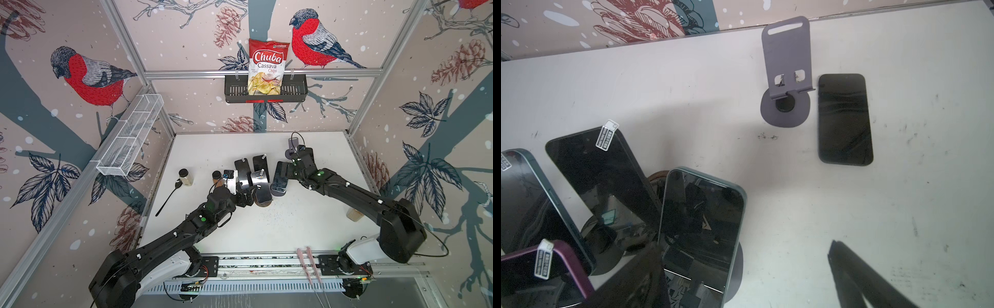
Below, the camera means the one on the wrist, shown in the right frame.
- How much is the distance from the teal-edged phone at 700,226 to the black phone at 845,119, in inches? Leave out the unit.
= 9.8
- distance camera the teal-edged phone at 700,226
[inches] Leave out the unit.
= 5.7
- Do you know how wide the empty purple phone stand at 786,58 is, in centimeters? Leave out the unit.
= 6.0
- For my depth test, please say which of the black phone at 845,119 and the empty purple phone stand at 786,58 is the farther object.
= black phone
